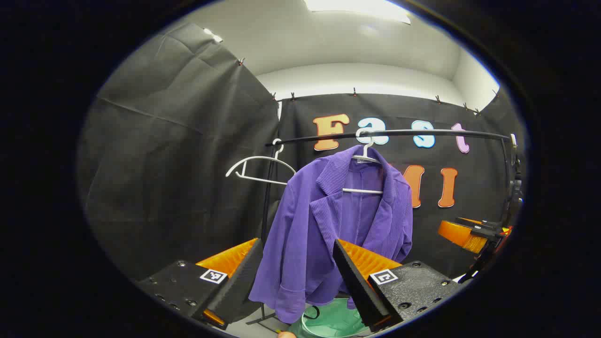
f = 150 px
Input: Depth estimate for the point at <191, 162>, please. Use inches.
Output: ~18.4 inches.
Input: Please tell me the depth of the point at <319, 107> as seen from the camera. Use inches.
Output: ~38.6 inches.
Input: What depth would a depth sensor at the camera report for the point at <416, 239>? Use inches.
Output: ~21.6 inches.
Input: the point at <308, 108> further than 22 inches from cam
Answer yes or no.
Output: Yes.
